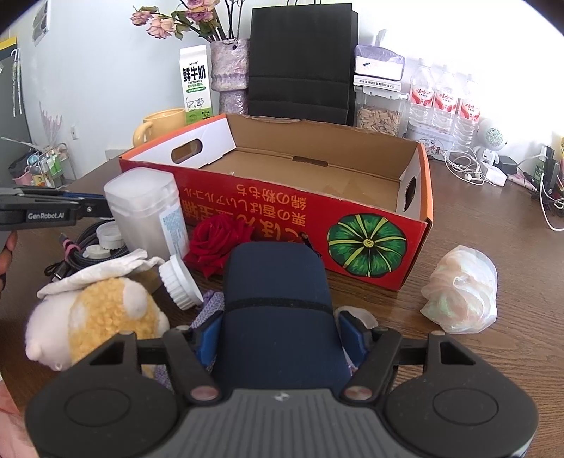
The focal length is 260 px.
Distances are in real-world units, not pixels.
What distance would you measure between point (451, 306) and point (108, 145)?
4.887 feet

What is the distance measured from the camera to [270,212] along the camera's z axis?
20.6cm

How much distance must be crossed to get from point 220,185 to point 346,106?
44.1 cm

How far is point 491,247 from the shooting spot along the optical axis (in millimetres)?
250

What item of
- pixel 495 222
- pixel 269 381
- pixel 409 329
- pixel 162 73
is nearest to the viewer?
pixel 269 381

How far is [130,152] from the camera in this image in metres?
0.266

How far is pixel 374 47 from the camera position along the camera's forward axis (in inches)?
14.92

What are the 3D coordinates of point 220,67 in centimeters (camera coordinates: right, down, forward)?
(-16.1, -47.9, 53.0)

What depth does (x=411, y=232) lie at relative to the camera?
0.163m

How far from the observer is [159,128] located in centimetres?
43.8

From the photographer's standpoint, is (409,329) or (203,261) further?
(203,261)

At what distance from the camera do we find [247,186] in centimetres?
19.7

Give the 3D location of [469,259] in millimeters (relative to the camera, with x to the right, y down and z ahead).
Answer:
(131, 3, 151)

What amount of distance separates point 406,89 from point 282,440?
2.242ft

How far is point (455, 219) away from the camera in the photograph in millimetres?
292

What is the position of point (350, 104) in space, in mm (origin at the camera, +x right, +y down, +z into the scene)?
(154, -343, 514)

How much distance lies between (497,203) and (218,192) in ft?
1.483

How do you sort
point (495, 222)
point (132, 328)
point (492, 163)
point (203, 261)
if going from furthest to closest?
point (492, 163)
point (495, 222)
point (203, 261)
point (132, 328)

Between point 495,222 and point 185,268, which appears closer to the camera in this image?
point 185,268

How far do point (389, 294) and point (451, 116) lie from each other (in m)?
0.539

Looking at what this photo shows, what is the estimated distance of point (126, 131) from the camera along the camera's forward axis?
0.947 m

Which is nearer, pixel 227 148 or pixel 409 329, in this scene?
pixel 409 329

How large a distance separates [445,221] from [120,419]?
0.354 metres
